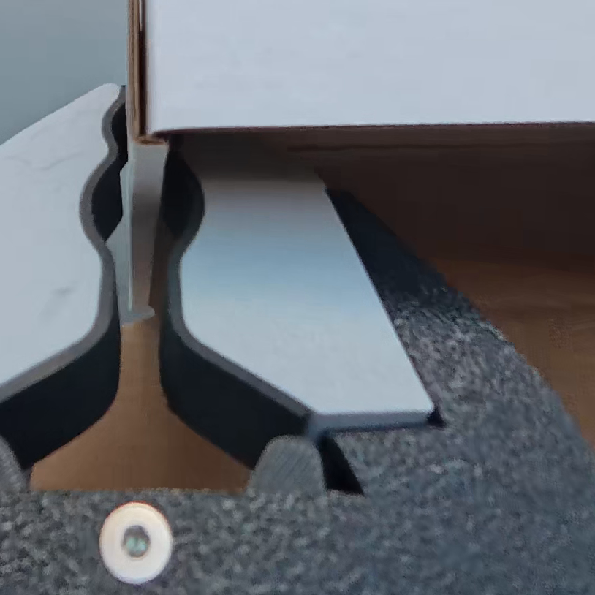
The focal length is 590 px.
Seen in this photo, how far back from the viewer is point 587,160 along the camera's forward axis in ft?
0.676

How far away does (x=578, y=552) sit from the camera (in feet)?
0.222

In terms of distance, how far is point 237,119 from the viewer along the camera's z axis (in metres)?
0.074

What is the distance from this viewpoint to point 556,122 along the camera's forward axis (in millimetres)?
84

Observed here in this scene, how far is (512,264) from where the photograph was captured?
7.89 inches

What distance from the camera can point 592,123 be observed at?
3.37 inches

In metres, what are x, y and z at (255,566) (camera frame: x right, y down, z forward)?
(-0.005, 0.021, 0.056)

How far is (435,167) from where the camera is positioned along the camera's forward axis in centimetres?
20.3

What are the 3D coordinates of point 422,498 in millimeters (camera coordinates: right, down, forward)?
(10, 17, 67)

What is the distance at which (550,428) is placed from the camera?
0.076 metres

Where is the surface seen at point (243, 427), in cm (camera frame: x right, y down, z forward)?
(-0.7, 1.4, 7.5)

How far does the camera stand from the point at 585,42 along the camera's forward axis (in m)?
0.087
